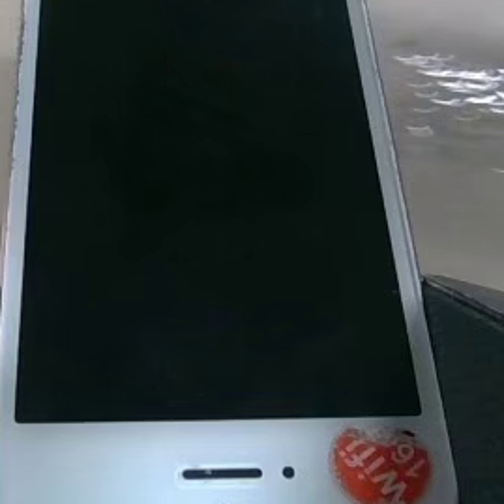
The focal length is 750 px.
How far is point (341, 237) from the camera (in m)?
0.11
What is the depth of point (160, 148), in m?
0.12
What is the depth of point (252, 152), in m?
0.12
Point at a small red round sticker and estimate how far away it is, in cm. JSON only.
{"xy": [381, 469], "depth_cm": 9.2}
